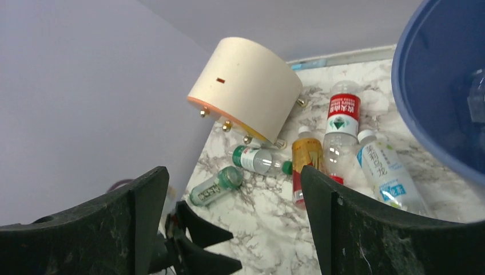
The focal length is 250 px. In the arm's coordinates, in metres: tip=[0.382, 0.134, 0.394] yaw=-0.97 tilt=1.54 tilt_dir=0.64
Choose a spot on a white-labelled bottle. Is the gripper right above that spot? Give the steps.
White-labelled bottle: at (388, 176)
Where the gripper would land: (412, 260)
Offset right in the picture: about 0.024 m (measured parallel to the ground, though from here the point appears left of the landing spot)
Offset up in the picture: about 0.109 m
Picture right, in the arm's axes = (cos(yaw), sin(yaw)) = (cos(-0.97), sin(-0.97)) = (0.565, -0.825)
Picture up, in the arm's axes = (-sin(yaw), cos(yaw)) = (0.825, 0.565)
Move = offset right * picture right + offset up * picture up = 0.024 * (0.565, -0.825) + 0.109 * (0.825, 0.565) = (0.103, 0.042) m
Target = tip + move = (0.382, 0.134) + (0.103, 0.042) = (0.485, 0.176) m
Length of the move = sqrt(0.103^2 + 0.042^2) = 0.111 m
Lined up (within 0.02 m)? 0.111 >= 0.02, so no
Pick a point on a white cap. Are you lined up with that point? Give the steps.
White cap: at (366, 133)
Where the gripper would land: (412, 260)
Offset right in the picture: about 0.013 m (measured parallel to the ground, though from here the point appears left of the landing spot)
Offset up in the picture: about 0.209 m
Picture right, in the arm's axes = (cos(yaw), sin(yaw)) = (cos(-0.97), sin(-0.97)) = (0.565, -0.825)
Picture up, in the arm's axes = (-sin(yaw), cos(yaw)) = (0.825, 0.565)
Move = offset right * picture right + offset up * picture up = 0.013 * (0.565, -0.825) + 0.209 * (0.825, 0.565) = (0.180, 0.107) m
Target = tip + move = (0.382, 0.134) + (0.180, 0.107) = (0.562, 0.241) m
Length of the move = sqrt(0.180^2 + 0.107^2) = 0.209 m
Lined up (within 0.02 m)? 0.209 >= 0.02, so no
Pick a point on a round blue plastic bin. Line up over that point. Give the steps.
Round blue plastic bin: at (440, 51)
Where the gripper would land: (412, 260)
Offset right in the picture: about 0.139 m
Offset up in the picture: about 0.137 m
Picture right, in the arm's axes = (cos(yaw), sin(yaw)) = (cos(-0.97), sin(-0.97)) = (0.565, -0.825)
Picture up, in the arm's axes = (-sin(yaw), cos(yaw)) = (0.825, 0.565)
Move = offset right * picture right + offset up * picture up = 0.139 * (0.565, -0.825) + 0.137 * (0.825, 0.565) = (0.192, -0.037) m
Target = tip + move = (0.382, 0.134) + (0.192, -0.037) = (0.574, 0.097) m
Length of the move = sqrt(0.192^2 + (-0.037)^2) = 0.196 m
Lined up before moving (within 0.02 m)? 0.196 >= 0.02, so no
